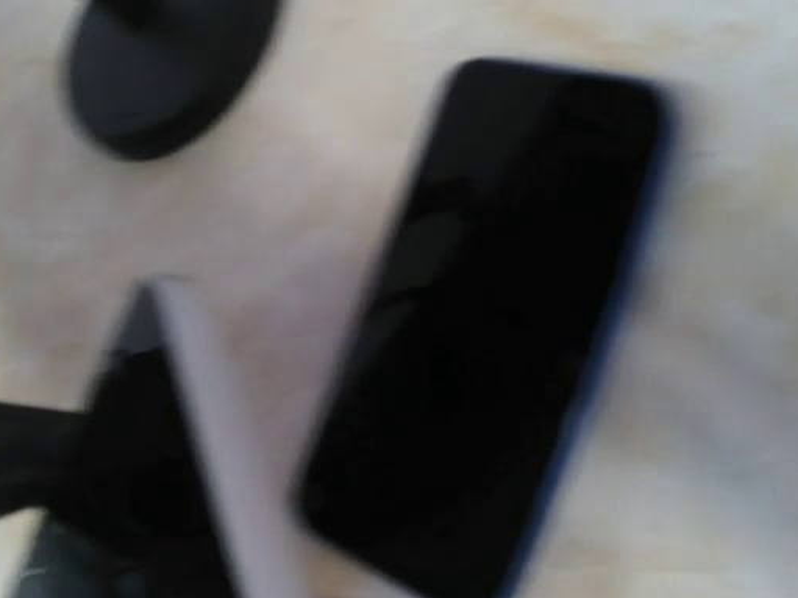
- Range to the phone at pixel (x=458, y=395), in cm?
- About 20.5 cm
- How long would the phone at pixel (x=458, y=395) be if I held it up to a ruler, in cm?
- About 14.5 cm
